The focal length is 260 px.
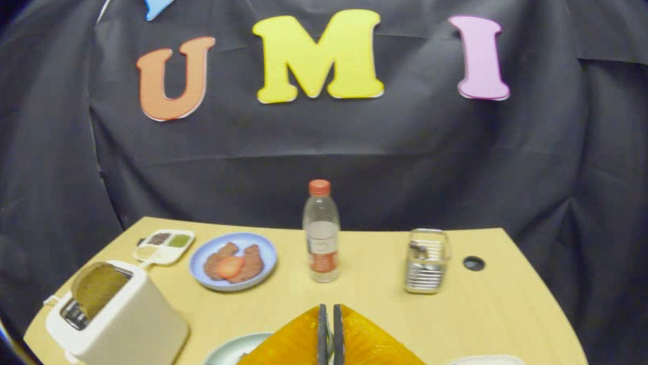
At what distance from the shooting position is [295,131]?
0.753 m

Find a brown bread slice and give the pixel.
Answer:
(98,288)

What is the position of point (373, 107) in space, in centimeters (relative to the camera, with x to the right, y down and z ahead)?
(13.6, -24.3, 70.0)

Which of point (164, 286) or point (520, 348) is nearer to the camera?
point (520, 348)

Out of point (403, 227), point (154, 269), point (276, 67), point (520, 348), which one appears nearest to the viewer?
point (520, 348)

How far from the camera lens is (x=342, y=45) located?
25.30 inches

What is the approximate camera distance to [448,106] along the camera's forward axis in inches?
25.78

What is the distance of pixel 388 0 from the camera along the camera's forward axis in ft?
1.841

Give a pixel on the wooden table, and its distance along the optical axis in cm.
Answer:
(377, 300), 43.4 cm

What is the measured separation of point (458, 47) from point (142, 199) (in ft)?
4.112

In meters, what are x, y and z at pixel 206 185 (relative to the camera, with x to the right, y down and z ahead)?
(-0.404, 0.008, 0.831)

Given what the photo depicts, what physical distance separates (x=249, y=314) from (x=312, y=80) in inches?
26.99

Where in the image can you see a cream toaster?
(122, 328)

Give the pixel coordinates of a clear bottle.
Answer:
[321, 231]

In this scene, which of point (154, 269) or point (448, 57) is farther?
point (448, 57)

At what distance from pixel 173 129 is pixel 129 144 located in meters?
0.231

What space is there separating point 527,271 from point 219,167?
933 millimetres

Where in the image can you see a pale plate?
[232,351]

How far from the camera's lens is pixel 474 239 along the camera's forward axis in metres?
0.577

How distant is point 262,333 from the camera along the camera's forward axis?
334 millimetres

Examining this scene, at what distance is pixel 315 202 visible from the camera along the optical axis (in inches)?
17.56

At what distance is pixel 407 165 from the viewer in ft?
2.424

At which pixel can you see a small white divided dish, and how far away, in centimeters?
(164, 246), 60.5 centimeters
